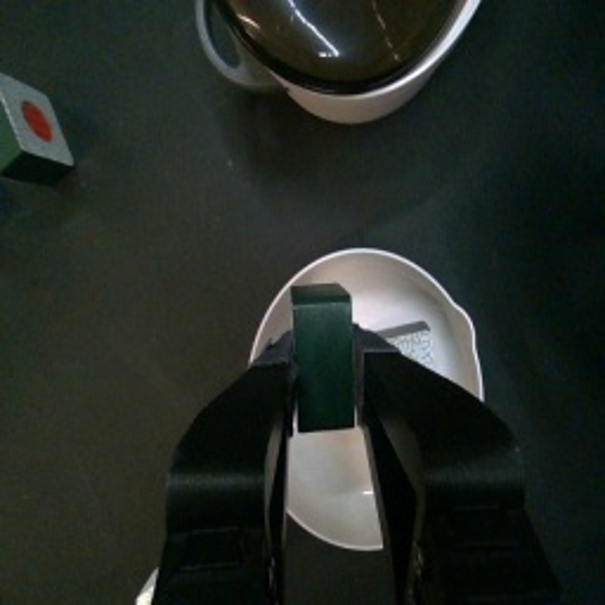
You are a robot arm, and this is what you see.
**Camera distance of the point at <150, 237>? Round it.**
23 cm

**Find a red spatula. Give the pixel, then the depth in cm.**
I don't see any red spatula in this image.

